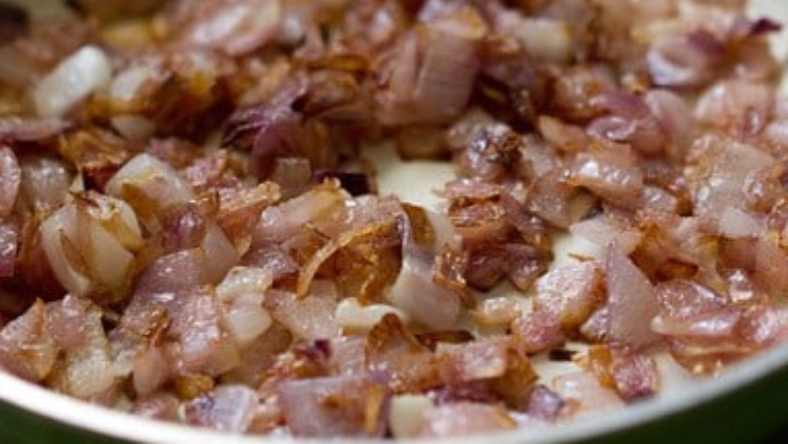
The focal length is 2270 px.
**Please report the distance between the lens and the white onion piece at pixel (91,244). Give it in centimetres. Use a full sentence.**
The distance from the camera to the white onion piece at pixel (91,244) is 39.2 cm.

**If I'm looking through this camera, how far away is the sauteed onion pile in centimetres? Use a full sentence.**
The distance between the lens and the sauteed onion pile is 42.8 cm.

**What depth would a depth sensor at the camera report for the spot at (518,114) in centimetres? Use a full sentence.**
The image puts the spot at (518,114) at a depth of 42.6 cm.

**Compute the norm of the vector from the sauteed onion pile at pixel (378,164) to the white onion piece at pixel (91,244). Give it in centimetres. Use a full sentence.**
Measured in 3D, the distance from the sauteed onion pile at pixel (378,164) to the white onion piece at pixel (91,244) is 6.3 cm.

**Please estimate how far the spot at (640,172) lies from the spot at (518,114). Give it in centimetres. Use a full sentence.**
The distance from the spot at (640,172) to the spot at (518,114) is 2.8 cm.

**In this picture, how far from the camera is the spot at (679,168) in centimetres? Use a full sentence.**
The camera is separated from the spot at (679,168) by 42.1 cm.

